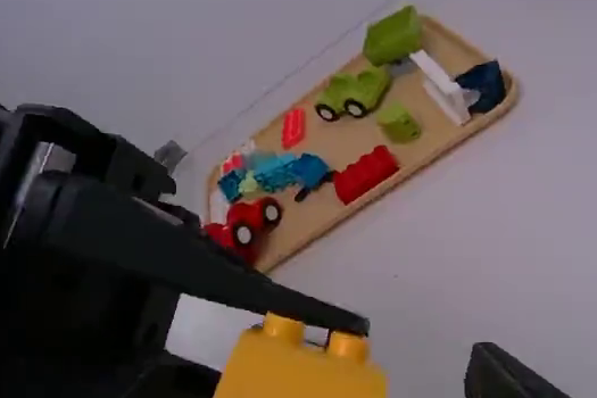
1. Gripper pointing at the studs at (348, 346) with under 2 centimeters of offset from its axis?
Yep
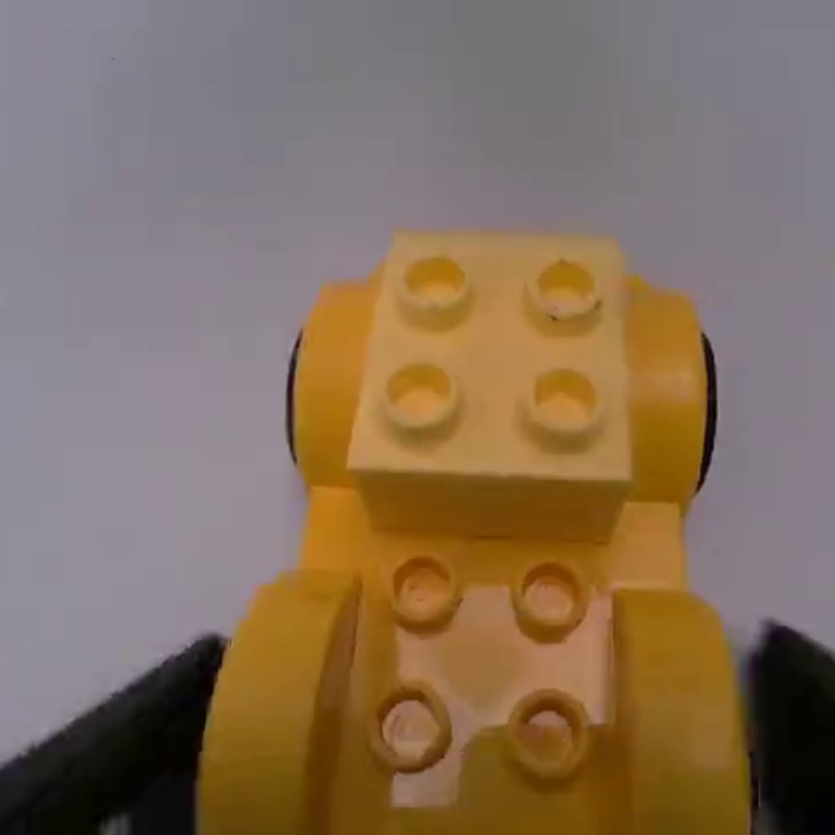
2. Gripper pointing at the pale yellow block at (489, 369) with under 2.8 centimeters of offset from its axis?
Nope
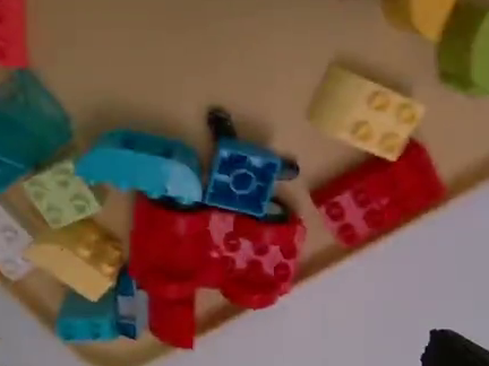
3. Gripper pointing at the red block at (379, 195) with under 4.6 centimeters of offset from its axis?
Nope
